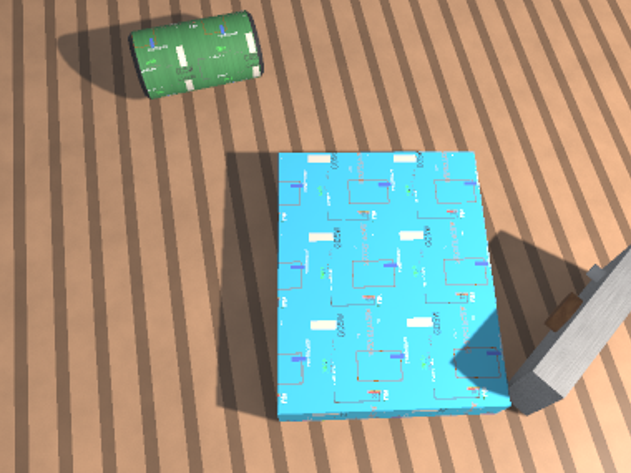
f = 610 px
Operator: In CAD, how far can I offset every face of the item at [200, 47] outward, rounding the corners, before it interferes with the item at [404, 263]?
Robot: roughly 105 millimeters
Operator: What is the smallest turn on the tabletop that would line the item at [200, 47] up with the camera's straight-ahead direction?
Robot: roughly 74 degrees
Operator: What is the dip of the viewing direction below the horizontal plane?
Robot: roughly 65 degrees
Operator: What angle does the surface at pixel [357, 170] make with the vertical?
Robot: roughly 90 degrees
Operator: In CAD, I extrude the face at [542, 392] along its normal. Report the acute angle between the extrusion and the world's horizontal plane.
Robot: roughly 1 degree
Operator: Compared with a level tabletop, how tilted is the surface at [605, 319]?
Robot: roughly 0 degrees
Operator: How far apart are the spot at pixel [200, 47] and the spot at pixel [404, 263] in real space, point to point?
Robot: roughly 288 millimeters
